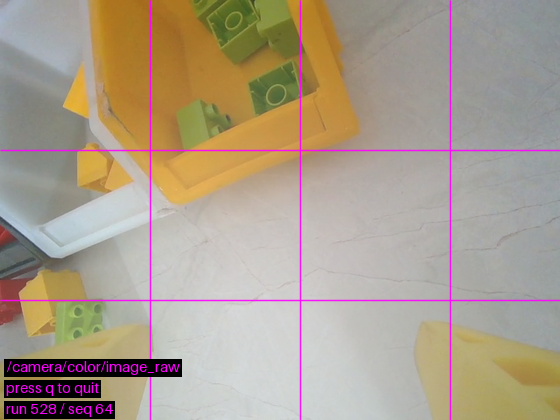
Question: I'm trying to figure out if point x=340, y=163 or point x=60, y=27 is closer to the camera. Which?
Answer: It's point x=340, y=163.

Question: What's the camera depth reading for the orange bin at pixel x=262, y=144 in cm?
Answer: Somewhere near 18.4 centimetres.

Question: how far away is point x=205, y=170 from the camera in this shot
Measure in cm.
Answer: Its depth is about 19.6 centimetres.

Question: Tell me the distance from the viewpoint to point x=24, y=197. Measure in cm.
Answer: That's 24.1 centimetres.

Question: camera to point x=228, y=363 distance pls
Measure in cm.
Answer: It's roughly 21.6 centimetres from the lens.

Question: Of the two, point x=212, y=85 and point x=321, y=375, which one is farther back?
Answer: That would be point x=212, y=85.

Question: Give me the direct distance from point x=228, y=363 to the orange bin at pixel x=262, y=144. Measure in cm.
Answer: I get 13.7 centimetres.

